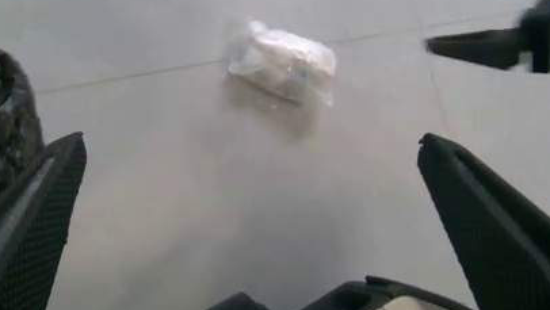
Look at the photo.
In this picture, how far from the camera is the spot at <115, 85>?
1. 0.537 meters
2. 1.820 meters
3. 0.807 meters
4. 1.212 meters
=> 1.
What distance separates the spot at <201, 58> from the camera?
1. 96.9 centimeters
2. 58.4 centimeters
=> 2.
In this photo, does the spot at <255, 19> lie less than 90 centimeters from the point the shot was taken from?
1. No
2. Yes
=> 2.
